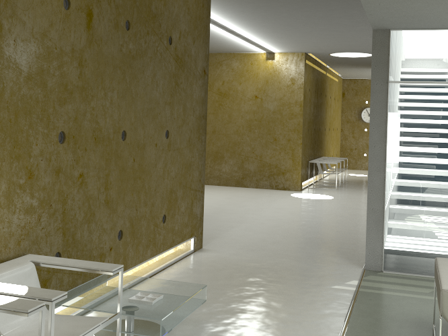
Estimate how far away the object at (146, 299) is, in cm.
430.4
